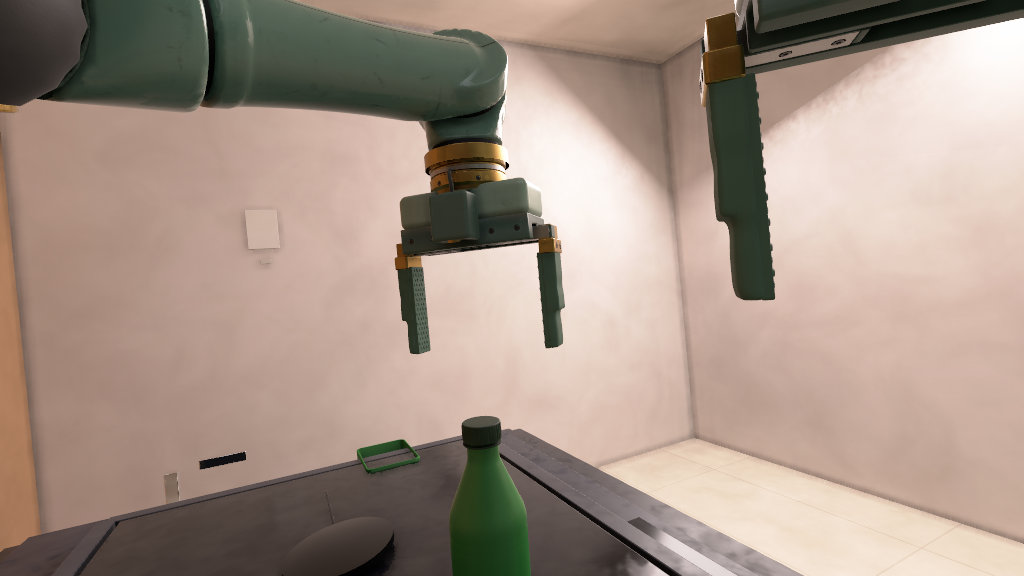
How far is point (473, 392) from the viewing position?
2.63m

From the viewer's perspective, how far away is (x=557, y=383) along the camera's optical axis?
2858mm

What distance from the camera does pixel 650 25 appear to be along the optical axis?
2766mm

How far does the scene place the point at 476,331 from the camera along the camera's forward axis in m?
2.65

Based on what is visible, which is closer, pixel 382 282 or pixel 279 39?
pixel 279 39

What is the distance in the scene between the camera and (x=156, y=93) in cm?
22.7

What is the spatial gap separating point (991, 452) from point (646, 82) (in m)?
2.64

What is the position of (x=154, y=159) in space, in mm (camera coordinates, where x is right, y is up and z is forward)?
(-1527, 549, 2038)

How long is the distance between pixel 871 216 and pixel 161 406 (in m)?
3.27

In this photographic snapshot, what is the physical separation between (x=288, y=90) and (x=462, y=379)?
94.74 inches

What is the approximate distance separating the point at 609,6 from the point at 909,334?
2.15 metres

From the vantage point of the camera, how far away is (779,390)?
8.883 ft

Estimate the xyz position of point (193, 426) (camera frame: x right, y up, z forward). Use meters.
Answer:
(-1.379, -0.600, 2.066)

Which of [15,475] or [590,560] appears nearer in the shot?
[590,560]

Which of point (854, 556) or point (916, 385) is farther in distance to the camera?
point (916, 385)

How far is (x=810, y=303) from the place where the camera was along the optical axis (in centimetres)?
250.5

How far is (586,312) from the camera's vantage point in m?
2.96

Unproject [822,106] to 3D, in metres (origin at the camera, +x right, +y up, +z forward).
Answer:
(1.539, 0.900, 2.365)

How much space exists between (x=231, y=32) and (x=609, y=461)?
3112 mm

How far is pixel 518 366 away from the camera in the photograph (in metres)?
2.75

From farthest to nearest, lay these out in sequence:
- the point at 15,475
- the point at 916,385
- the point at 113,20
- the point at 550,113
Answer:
the point at 550,113 → the point at 916,385 → the point at 15,475 → the point at 113,20

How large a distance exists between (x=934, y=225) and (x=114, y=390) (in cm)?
347.1

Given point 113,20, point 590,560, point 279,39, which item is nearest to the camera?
point 113,20
